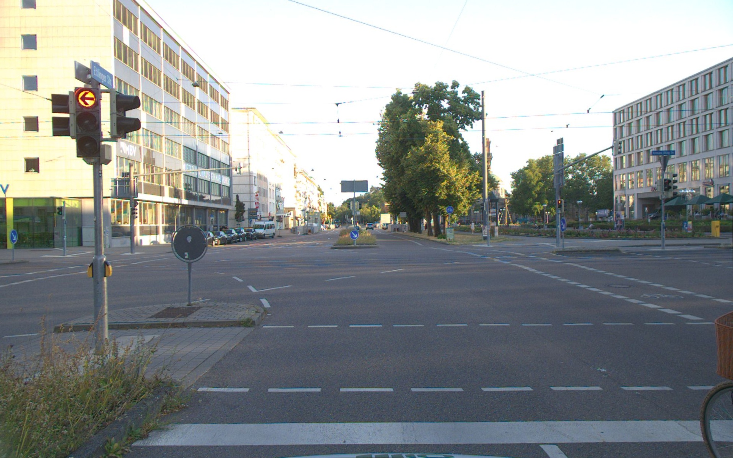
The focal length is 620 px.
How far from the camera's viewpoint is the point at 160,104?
65.8m

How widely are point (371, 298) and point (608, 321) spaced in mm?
5036

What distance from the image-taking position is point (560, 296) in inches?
538

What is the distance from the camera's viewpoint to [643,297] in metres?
13.2

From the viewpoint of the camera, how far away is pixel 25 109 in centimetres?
5222

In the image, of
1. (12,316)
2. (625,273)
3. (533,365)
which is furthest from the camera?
(625,273)

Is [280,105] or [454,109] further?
[454,109]

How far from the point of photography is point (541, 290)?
14730 mm

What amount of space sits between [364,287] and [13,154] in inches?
1894

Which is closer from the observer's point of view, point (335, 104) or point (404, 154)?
point (335, 104)

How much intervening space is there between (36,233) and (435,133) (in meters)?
35.5

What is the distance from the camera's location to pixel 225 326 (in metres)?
9.76

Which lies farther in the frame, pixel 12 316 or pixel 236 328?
pixel 12 316

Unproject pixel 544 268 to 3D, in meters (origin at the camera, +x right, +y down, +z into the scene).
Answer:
(5.59, 1.34, 20.05)

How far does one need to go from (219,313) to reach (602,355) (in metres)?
6.23

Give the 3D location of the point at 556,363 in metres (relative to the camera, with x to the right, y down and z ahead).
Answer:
(2.13, 1.53, 7.13)

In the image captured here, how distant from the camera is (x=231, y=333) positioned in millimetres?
9169

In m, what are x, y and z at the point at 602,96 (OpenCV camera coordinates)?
(8.06, -4.31, 21.59)

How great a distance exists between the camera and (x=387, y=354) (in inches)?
302

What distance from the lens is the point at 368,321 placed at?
1022cm

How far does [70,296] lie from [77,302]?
1.20 metres

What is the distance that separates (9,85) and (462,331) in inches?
2176

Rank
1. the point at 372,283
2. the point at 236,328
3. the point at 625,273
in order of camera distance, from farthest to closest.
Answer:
the point at 625,273 → the point at 372,283 → the point at 236,328
